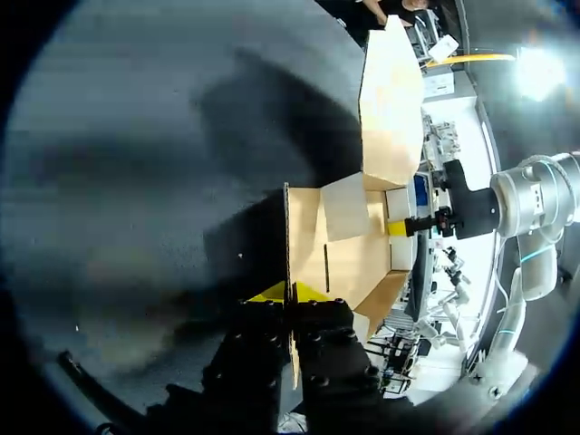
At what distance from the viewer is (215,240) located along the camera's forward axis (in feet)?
0.30

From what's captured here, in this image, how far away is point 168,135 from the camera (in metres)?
0.07

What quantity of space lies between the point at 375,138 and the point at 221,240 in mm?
119

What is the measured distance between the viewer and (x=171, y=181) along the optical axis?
0.07 meters

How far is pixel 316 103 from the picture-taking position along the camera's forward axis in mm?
165

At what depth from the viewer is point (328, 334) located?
6.4cm

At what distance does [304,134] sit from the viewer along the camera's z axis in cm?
14.8

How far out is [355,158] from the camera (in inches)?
8.50

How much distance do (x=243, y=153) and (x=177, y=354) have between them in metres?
0.12

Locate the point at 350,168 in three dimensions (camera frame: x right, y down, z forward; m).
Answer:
(0.065, -0.050, 0.201)

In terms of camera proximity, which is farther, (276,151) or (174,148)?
(276,151)

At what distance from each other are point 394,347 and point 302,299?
221.1 cm

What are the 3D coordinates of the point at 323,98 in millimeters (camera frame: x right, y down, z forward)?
(33, -121, 175)

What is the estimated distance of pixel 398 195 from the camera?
26.8 cm

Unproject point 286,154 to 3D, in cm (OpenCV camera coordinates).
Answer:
(-0.3, -4.1, 13.1)

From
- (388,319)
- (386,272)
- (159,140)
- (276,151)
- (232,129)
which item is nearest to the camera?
(159,140)

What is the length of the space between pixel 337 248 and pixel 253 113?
129 millimetres

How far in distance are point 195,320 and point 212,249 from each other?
3.9 centimetres

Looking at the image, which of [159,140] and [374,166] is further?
[374,166]

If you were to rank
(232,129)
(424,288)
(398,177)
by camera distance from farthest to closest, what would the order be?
1. (424,288)
2. (398,177)
3. (232,129)

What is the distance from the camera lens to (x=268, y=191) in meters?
0.12

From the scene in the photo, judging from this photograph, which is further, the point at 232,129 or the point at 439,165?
the point at 439,165

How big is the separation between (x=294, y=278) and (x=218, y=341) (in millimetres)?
65
